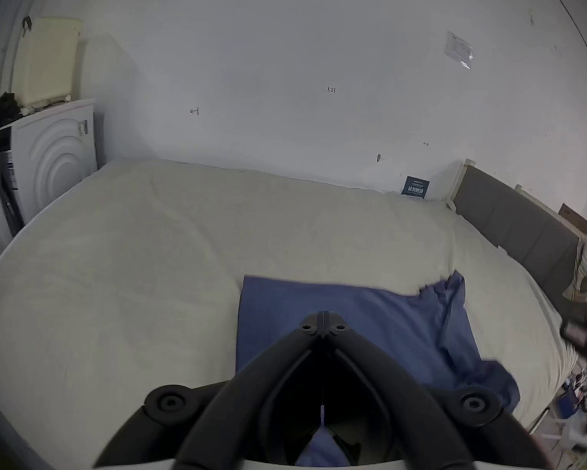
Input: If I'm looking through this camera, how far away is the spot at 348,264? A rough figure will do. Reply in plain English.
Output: The spot at 348,264 has a depth from the camera of 22 inches.
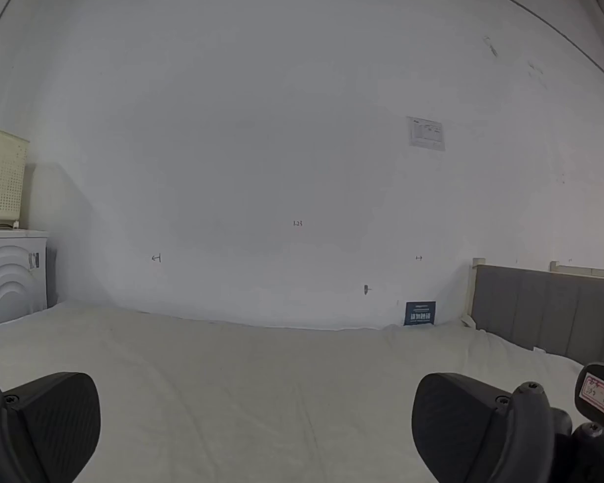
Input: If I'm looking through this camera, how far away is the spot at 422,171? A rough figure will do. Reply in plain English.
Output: The spot at 422,171 has a depth from the camera of 53 inches.
